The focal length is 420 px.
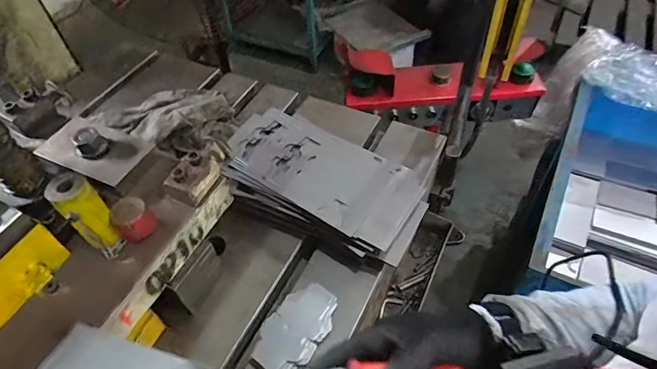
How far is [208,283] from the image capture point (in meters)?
0.590

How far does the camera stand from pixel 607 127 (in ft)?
4.869

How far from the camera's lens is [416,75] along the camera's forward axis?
1.247 m

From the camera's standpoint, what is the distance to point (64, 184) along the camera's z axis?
1.427 ft

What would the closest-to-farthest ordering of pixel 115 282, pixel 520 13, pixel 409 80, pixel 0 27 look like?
pixel 115 282 < pixel 520 13 < pixel 0 27 < pixel 409 80

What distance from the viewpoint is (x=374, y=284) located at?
0.600 meters

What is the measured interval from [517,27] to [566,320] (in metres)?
0.472

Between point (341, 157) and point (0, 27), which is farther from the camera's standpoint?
point (0, 27)

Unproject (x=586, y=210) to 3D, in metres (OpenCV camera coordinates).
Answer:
(0.864, 0.088, 1.420)

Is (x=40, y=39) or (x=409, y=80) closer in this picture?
(x=40, y=39)

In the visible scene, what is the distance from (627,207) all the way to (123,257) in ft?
4.885

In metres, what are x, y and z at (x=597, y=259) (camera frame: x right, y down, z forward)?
(0.818, 0.230, 1.294)

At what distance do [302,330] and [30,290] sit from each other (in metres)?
0.308

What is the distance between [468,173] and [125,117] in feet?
4.678

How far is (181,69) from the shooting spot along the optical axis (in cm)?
101.2

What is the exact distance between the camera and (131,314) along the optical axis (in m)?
0.481

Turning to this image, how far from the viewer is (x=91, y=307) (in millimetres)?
455

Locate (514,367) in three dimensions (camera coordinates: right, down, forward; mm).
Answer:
(142, 139, 324)

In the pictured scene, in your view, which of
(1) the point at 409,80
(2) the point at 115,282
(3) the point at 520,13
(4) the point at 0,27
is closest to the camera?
(2) the point at 115,282

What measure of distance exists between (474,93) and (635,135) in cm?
73.0

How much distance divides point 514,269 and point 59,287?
162.0 centimetres

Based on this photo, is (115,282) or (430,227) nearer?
(115,282)

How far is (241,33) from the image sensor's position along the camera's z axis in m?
2.652
